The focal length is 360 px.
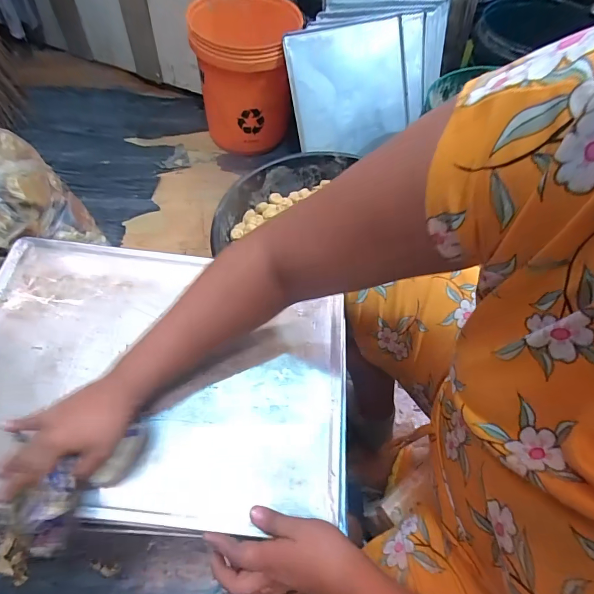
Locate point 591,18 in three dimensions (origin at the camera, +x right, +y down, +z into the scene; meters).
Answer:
(0.823, -0.771, 1.157)

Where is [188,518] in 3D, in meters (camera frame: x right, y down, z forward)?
(-0.112, 0.228, 0.341)

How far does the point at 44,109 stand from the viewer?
4.030ft

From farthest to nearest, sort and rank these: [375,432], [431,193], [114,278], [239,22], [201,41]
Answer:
[239,22]
[201,41]
[375,432]
[114,278]
[431,193]

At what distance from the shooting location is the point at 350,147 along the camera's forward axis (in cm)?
110.0

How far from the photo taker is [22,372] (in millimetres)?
397

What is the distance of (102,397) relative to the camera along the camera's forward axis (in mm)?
335

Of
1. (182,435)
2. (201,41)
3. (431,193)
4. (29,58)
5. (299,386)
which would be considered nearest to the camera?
(431,193)

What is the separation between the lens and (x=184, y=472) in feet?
1.200

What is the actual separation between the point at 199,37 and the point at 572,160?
1.076 metres

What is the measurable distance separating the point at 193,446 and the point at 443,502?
0.882 feet

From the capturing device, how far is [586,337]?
199 millimetres

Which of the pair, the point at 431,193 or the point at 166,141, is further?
the point at 166,141

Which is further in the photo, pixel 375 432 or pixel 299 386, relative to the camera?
pixel 375 432

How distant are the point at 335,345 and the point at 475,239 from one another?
0.863ft

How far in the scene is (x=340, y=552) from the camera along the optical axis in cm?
31.2

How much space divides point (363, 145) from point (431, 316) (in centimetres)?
77.9

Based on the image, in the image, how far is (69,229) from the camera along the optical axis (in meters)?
0.884

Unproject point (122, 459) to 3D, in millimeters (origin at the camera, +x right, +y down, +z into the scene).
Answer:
(-180, 169, 345)

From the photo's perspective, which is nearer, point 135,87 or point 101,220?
point 101,220

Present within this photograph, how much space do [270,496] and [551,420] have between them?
0.880ft

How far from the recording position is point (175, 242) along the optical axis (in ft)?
3.325

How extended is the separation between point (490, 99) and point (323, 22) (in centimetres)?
100.2
